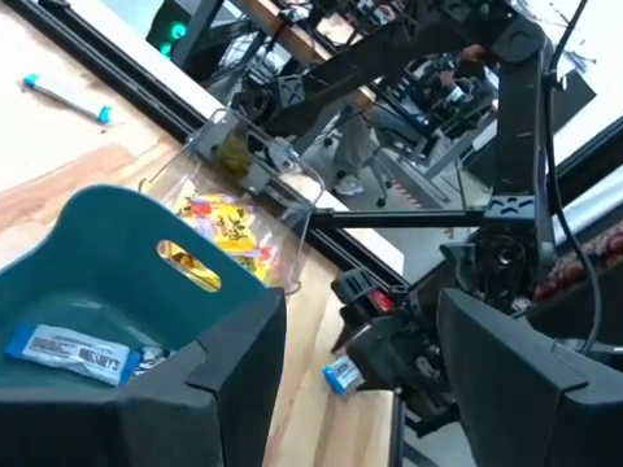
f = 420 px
Question: Not the length, the width: how wide is the blue packet at (49, 345), in inches?
Answer: 1.1 in

Question: So how far away from us is the blue packet at (49, 345) in this picture, in inches?
Answer: 12.4 in

